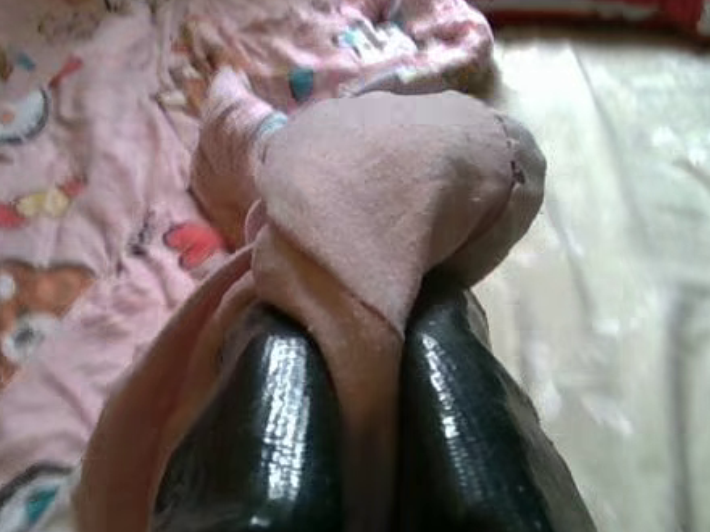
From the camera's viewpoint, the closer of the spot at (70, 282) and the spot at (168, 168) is the spot at (70, 282).
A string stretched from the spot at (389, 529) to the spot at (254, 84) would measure 93.3 cm.
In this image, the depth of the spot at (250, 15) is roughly 119.1 cm.
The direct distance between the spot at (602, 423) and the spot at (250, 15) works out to 98.6 cm.
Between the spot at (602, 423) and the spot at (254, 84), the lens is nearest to the spot at (602, 423).
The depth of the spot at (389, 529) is 6.3 cm.
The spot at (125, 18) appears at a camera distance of 111.9 cm.
